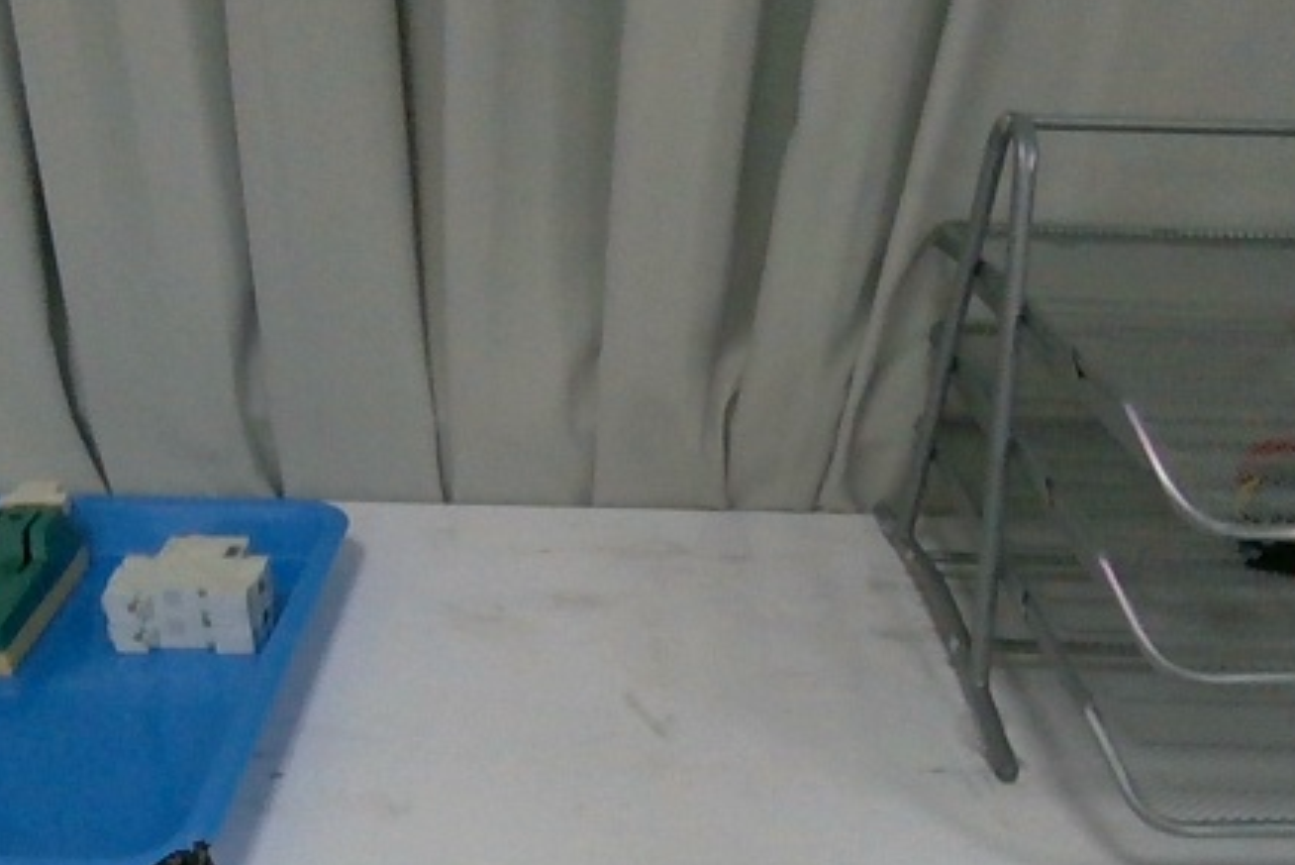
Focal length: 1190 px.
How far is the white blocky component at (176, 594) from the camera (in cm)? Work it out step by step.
Physical size ~ 8.2 cm
Opposite edges: (105, 594), (271, 594)
Size in the image = 271 - 105 = 166 px
Distance from the camera = focal length * physical size / size in the image = 1190 * 8.2 / 166 = 58.8 cm
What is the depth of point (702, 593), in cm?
67.6
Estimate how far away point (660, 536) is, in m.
0.733
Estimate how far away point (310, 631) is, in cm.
63.3
